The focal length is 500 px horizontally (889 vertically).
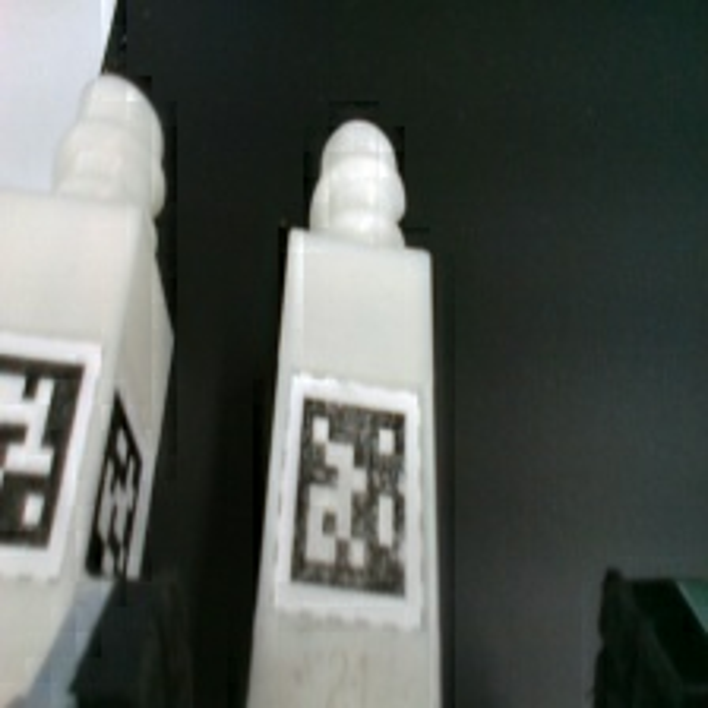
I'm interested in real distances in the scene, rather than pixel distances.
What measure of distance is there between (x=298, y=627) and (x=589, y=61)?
0.16 meters

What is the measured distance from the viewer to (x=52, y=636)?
0.245 feet

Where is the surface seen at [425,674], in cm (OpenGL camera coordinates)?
(1.0, -2.8, -7.5)

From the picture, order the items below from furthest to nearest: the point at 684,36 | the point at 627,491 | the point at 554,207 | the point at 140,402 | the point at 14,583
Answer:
the point at 684,36, the point at 554,207, the point at 627,491, the point at 140,402, the point at 14,583

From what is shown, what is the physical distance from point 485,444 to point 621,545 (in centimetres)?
3.6

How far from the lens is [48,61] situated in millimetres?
151

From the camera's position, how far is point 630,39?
187mm

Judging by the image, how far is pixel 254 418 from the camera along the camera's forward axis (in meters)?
0.12

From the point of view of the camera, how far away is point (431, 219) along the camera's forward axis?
0.15 m

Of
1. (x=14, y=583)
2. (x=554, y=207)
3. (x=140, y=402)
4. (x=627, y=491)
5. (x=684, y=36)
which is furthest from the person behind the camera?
(x=684, y=36)

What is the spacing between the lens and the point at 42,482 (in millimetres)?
82

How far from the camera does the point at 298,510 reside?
81 mm

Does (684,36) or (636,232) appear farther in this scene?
(684,36)

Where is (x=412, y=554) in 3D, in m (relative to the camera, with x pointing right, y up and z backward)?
(0.009, -0.019, -0.081)

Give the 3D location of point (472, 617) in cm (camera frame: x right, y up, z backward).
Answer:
(2.6, -3.5, -11.6)

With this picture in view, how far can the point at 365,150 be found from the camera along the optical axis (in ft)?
0.36

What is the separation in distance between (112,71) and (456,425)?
0.392ft

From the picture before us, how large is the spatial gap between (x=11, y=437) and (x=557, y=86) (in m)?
0.17

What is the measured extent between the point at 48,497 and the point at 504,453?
10.0 centimetres

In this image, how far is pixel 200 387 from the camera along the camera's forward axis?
0.13 m

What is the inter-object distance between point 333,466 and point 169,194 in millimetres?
85

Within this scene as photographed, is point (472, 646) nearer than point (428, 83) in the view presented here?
Yes
